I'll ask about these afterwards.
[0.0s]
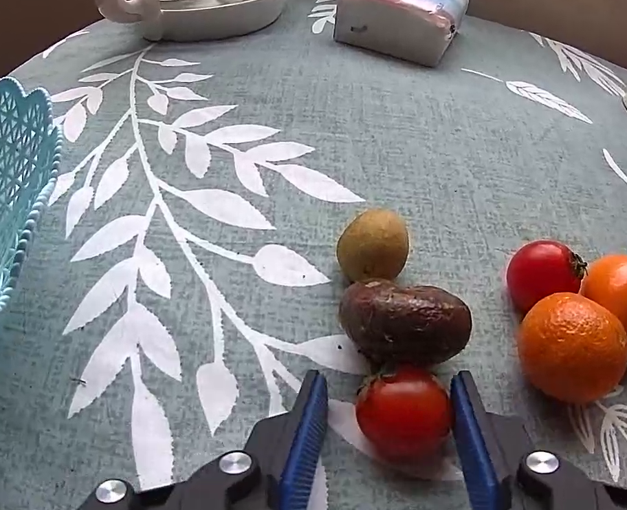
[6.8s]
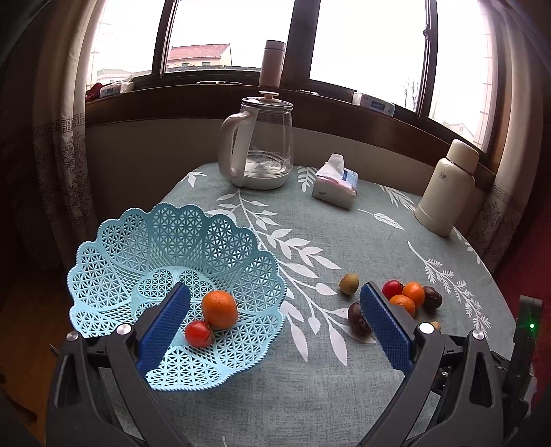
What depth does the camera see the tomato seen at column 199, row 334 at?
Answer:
Roughly 165mm from the viewpoint.
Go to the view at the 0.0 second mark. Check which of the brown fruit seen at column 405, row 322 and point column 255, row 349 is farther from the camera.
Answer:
Point column 255, row 349 is the farther one.
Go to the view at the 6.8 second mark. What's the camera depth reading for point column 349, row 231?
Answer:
It's roughly 367mm from the lens.
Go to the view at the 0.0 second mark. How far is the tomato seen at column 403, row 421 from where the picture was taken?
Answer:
104mm or so.
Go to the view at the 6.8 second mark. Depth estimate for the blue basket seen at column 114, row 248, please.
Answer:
190mm or so.
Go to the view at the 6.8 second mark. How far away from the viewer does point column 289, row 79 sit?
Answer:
It's 628mm away.
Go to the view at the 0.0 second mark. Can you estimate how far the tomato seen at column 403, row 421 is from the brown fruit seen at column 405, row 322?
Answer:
Looks like 27mm.
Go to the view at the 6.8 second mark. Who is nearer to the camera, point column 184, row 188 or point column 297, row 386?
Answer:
Pretty sure it's point column 297, row 386.
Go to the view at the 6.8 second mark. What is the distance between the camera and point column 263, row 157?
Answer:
That's 436mm.
